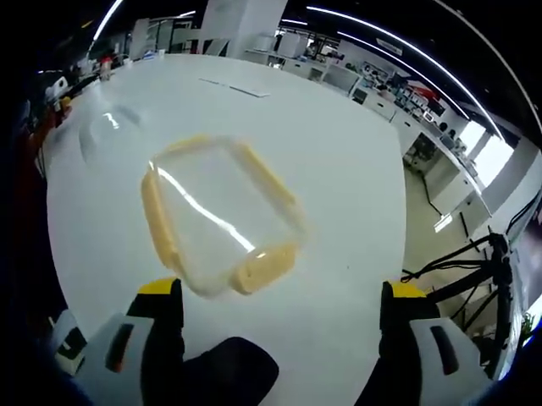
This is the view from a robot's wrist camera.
closest to cam between the spot at (343, 318) and the spot at (420, 215)? -> the spot at (343, 318)
Locate a white table with one point. -> (339, 161)
Find the distance between the spot at (413, 158) and the camera. -> about 98.0 in
